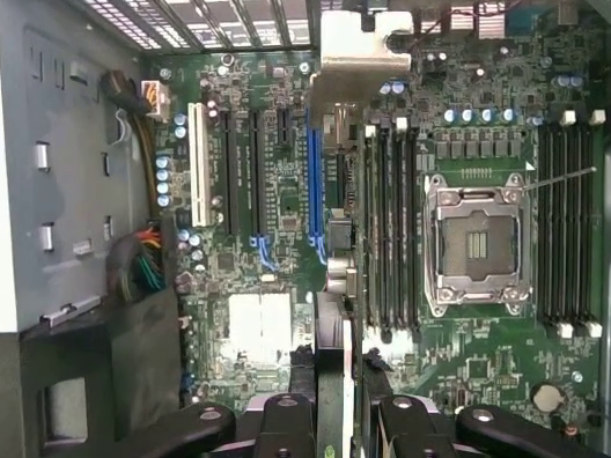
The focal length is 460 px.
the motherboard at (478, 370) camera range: 33 cm.
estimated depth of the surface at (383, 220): 32 cm.
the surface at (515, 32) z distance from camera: 31 cm.
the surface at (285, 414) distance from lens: 10 cm.
